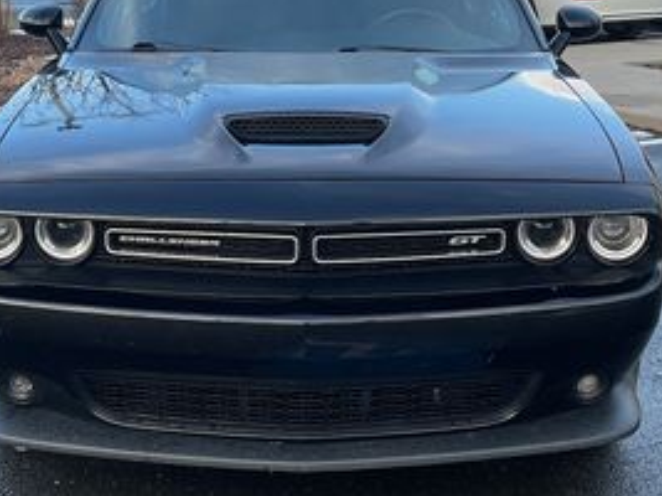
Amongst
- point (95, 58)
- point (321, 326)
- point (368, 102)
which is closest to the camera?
point (321, 326)

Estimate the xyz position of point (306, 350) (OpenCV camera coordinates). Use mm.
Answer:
(-62, 259, 3306)

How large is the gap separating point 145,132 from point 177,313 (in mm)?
674

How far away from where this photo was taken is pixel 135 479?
396 cm

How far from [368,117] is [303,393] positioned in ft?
2.92

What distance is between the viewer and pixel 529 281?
11.4 feet

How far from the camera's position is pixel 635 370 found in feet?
12.6

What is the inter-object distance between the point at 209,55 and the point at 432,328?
1.77 meters

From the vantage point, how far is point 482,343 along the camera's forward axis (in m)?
3.39

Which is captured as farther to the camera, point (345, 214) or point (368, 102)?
point (368, 102)

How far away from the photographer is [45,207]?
344cm

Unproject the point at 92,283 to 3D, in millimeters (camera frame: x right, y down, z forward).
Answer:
(-622, 94, 3439)

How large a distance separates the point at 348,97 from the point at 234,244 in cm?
88

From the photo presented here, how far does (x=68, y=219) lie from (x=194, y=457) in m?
0.70

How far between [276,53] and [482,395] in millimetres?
1722

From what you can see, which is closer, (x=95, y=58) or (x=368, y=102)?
(x=368, y=102)

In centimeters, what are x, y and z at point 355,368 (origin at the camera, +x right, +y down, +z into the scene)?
(6, 31, 334)

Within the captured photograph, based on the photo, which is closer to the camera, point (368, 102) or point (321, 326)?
point (321, 326)

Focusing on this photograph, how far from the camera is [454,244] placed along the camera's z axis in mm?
3410

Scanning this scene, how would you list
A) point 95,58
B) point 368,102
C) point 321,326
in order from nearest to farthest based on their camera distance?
1. point 321,326
2. point 368,102
3. point 95,58

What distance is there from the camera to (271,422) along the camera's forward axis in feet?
11.4

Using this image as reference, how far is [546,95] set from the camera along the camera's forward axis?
427cm

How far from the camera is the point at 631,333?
355cm
